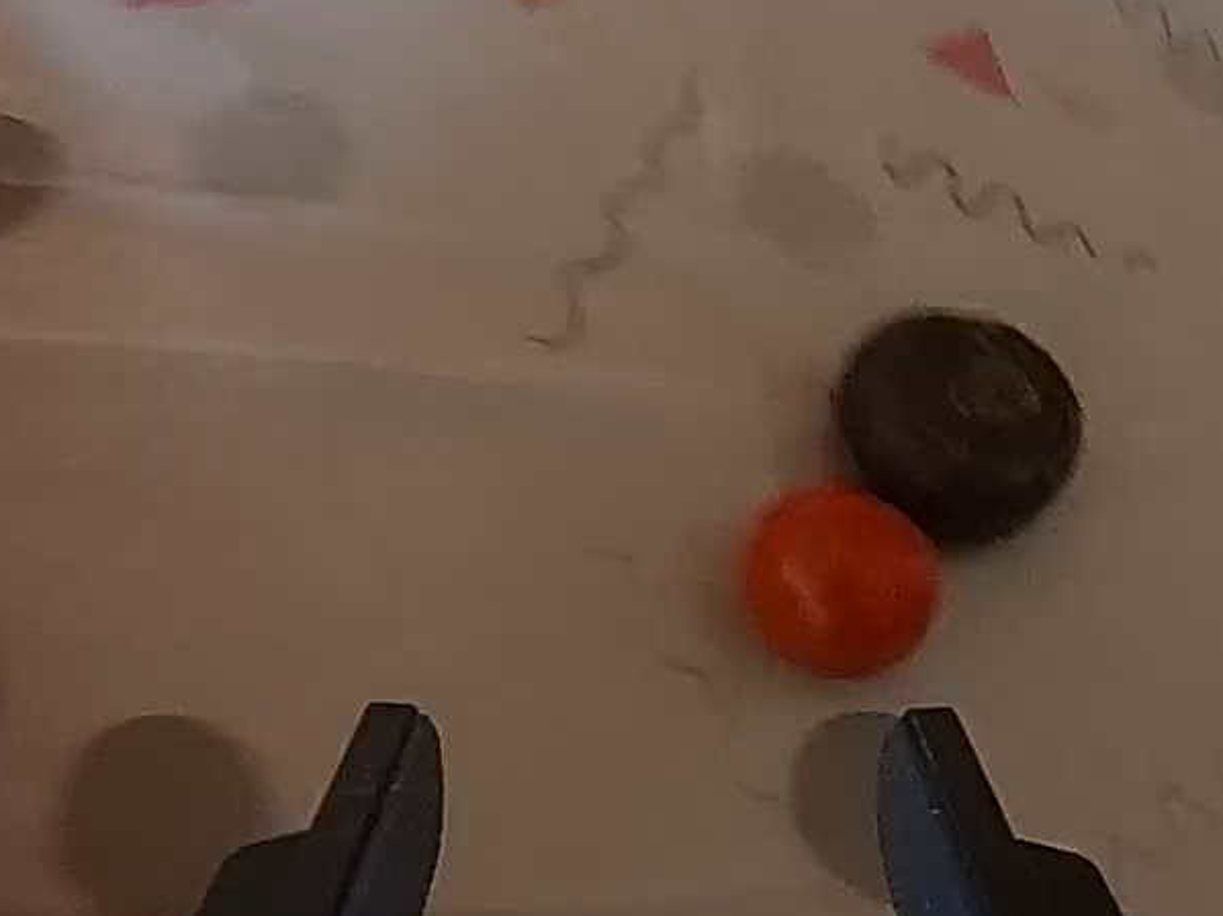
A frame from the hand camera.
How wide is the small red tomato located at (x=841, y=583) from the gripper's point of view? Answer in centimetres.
2.9 centimetres.
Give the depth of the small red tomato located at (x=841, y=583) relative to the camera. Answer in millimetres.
177 millimetres.
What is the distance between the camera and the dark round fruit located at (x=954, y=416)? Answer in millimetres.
197 millimetres.
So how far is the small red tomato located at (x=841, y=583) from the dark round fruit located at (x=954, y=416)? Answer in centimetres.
3.8 centimetres.
